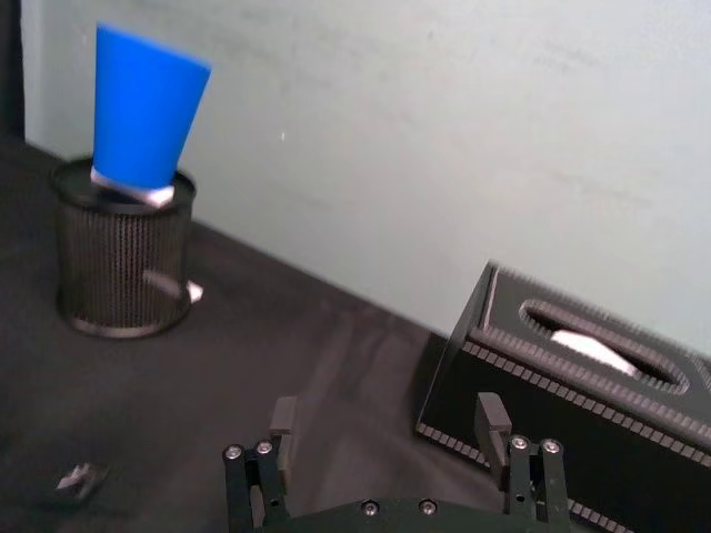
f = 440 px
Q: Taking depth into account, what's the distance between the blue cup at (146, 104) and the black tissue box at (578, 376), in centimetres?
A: The distance is about 28.9 centimeters.
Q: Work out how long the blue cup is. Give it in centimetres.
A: That's around 8.7 centimeters.
